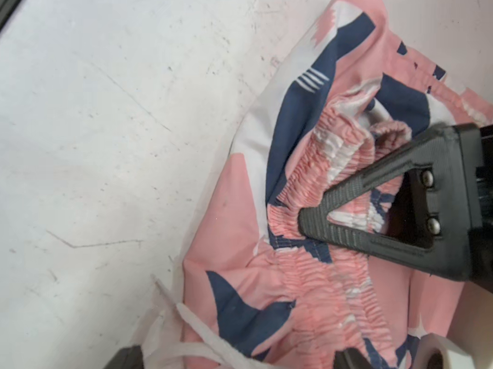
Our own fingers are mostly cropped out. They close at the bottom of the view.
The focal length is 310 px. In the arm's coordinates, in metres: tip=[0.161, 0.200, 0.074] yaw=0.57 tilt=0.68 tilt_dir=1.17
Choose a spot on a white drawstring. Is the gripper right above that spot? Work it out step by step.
White drawstring: at (233, 360)
Spot straight below the gripper: (172, 288)
Gap right in the picture ≈ 0.015 m
Gap up in the picture ≈ -0.020 m
Picture right, in the arm's axes = (cos(yaw), sin(yaw)) = (cos(0.57), sin(0.57)) = (0.842, 0.540)
Picture up, in the arm's axes = (-sin(yaw), cos(yaw)) = (-0.540, 0.842)
Move = gap right * picture right + gap up * picture up = 0.015 * (0.842, 0.540) + (-0.020) * (-0.540, 0.842) = (0.023, -0.009) m
Target = tip + move = (0.161, 0.200) + (0.023, -0.009) = (0.184, 0.191) m
Distance to move = sqrt(0.023^2 + (-0.009)^2) = 0.025 m
Lined up (within 0.02 m)? 0.025 >= 0.02, so no
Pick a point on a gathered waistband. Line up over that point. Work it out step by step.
Gathered waistband: at (320, 298)
Spot straight below the gripper: (172, 288)
Gap right in the picture ≈ 0.062 m
Gap up in the picture ≈ -0.004 m
Picture right, in the arm's axes = (cos(yaw), sin(yaw)) = (cos(0.57), sin(0.57)) = (0.842, 0.540)
Picture up, in the arm's axes = (-sin(yaw), cos(yaw)) = (-0.540, 0.842)
Move = gap right * picture right + gap up * picture up = 0.062 * (0.842, 0.540) + (-0.004) * (-0.540, 0.842) = (0.054, 0.030) m
Target = tip + move = (0.161, 0.200) + (0.054, 0.030) = (0.215, 0.230) m
Distance to move = sqrt(0.054^2 + 0.030^2) = 0.062 m
Lined up before moving (within 0.02 m)? 0.062 >= 0.02, so no
